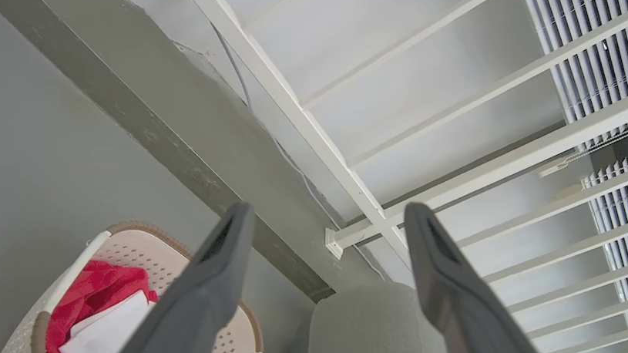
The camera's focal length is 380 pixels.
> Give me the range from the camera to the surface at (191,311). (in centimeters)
Estimated at 7.1 centimeters.
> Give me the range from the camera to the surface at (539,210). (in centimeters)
Estimated at 96.4 centimeters.
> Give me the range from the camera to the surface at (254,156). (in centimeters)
Estimated at 93.4 centimeters.
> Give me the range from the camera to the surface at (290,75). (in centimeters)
Estimated at 103.7 centimeters.
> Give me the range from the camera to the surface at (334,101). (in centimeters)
Estimated at 107.5 centimeters.
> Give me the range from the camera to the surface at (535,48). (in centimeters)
Estimated at 95.8 centimeters.
